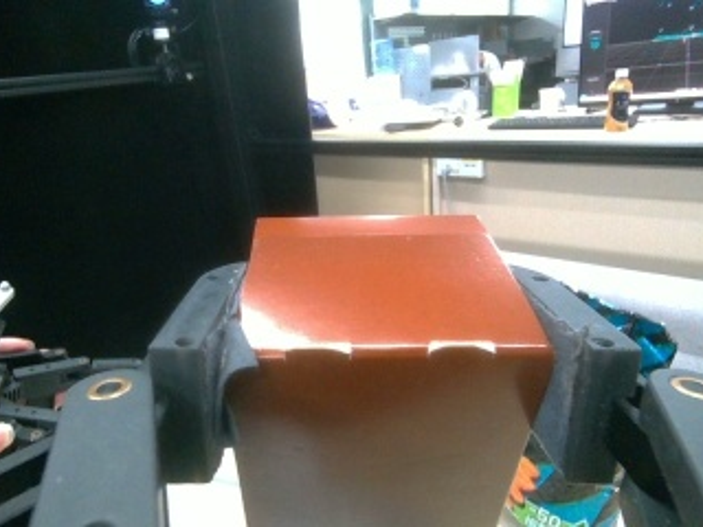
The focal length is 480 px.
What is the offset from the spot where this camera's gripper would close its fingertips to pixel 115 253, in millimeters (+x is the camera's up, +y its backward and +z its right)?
(34, -1180, -659)

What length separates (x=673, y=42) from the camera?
1.508 m

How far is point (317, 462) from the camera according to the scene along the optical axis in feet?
0.277

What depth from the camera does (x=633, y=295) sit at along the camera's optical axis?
1963mm

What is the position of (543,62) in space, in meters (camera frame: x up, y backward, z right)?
(1.653, -3.987, 1.575)

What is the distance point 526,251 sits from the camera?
1.646m

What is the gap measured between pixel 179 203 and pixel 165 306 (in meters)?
0.320

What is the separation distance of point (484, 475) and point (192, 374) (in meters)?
0.057

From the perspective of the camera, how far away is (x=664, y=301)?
1.897 m

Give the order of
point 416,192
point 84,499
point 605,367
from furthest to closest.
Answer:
point 416,192
point 605,367
point 84,499

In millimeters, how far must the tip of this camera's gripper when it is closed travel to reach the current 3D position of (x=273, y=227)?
28

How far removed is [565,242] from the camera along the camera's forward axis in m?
1.560

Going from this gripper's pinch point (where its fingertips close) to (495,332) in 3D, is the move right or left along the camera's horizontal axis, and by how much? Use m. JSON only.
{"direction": "right", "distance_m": 0.020}

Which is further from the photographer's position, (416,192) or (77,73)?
(416,192)

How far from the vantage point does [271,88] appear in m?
1.408

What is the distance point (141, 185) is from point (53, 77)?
0.341 m

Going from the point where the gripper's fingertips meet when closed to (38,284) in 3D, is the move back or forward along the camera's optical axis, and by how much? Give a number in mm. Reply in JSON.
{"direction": "forward", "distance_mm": 1033}

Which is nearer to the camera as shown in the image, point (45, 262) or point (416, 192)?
point (45, 262)

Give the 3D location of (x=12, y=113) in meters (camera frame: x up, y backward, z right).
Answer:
(0.346, -1.054, -0.780)

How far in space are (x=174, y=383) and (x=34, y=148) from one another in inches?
51.28

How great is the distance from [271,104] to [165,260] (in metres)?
0.569

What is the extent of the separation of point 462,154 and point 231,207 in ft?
2.625

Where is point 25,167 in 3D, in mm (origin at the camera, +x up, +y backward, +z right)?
(227, -1092, -775)

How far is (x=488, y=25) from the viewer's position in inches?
162.01

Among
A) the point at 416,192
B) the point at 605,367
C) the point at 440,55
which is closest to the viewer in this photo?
the point at 605,367

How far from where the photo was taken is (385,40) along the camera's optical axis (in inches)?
169.33
